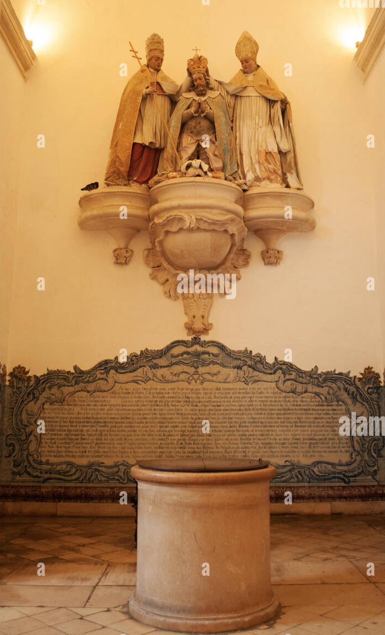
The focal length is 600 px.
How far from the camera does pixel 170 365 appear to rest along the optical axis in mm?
6726

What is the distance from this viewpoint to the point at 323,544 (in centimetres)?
511

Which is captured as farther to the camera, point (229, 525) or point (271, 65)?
point (271, 65)

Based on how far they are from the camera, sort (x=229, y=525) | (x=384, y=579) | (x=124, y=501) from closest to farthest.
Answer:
(x=229, y=525)
(x=384, y=579)
(x=124, y=501)

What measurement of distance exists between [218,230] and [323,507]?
316cm

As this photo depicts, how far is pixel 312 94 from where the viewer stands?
7.41m

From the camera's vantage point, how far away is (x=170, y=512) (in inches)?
130

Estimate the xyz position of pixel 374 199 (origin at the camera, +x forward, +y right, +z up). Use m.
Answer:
(7.10, 2.15, 1.40)

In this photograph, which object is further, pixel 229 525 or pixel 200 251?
pixel 200 251

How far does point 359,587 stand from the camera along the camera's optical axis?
3.89 m

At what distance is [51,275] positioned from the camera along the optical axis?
697 centimetres

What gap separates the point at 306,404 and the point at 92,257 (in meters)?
2.95

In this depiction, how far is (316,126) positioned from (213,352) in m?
3.06

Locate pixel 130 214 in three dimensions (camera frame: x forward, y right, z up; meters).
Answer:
(6.65, -0.68, 1.14)

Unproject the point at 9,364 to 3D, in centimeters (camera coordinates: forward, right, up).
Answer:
(676, -203, -52)

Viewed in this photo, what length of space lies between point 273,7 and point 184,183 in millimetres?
3057

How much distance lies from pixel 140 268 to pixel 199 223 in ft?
3.42

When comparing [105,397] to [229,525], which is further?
[105,397]

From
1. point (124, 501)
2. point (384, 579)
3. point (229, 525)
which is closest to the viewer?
point (229, 525)

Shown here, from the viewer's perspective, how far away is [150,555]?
3.36 metres

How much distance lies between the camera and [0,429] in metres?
6.48

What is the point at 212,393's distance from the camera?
262 inches

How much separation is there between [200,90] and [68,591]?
5295mm
